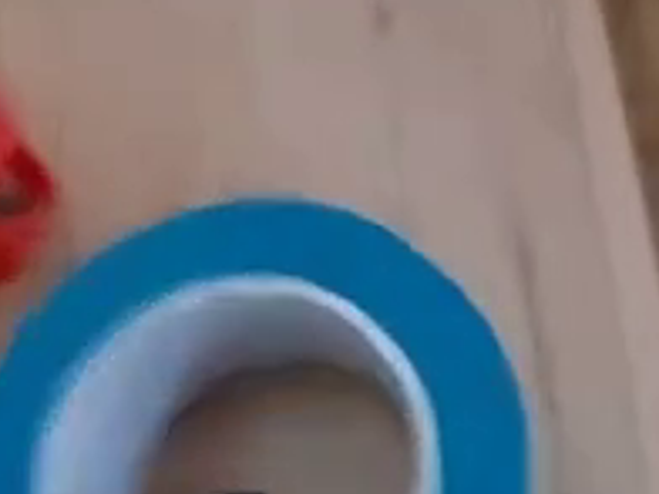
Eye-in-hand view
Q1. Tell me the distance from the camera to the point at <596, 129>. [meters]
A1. 0.150 metres

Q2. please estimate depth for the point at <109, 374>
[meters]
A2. 0.122 metres

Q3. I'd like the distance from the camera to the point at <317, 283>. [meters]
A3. 0.121 metres

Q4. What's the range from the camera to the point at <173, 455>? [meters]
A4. 0.140 metres

